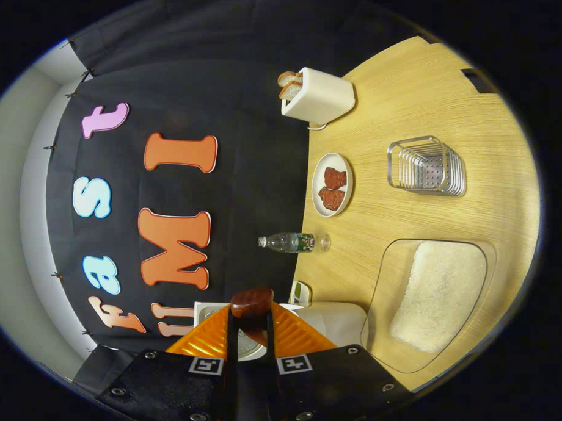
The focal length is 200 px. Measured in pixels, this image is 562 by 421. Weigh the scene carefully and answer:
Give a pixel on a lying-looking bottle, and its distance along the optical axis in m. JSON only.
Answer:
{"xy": [292, 242], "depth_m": 0.552}

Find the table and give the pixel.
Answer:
[405,103]

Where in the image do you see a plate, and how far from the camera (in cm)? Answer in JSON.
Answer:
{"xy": [319, 176], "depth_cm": 65.6}

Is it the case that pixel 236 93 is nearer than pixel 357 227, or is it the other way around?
pixel 357 227

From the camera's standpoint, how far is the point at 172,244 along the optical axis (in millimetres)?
677

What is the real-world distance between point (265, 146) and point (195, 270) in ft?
2.130

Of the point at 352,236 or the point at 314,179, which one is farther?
the point at 314,179

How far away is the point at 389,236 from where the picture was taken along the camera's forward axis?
0.368m

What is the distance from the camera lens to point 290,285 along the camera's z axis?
864mm

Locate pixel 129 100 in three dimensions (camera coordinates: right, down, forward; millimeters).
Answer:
(-637, -581, 532)

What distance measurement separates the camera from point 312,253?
718 mm

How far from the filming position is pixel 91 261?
1.810ft

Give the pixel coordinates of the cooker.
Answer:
(338,316)

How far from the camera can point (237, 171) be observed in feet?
2.393

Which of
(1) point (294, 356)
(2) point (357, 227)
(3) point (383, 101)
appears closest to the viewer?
(1) point (294, 356)

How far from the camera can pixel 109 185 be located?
56.4 centimetres

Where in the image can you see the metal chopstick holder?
(426, 166)

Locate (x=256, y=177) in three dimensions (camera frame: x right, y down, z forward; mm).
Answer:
(-92, -146, 755)

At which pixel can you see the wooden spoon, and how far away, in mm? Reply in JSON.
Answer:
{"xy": [251, 301], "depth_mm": 105}

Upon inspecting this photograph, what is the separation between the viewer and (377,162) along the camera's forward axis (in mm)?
407

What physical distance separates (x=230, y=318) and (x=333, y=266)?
52.0cm

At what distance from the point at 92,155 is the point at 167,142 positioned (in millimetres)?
384

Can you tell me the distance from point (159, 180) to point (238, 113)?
1.449 feet
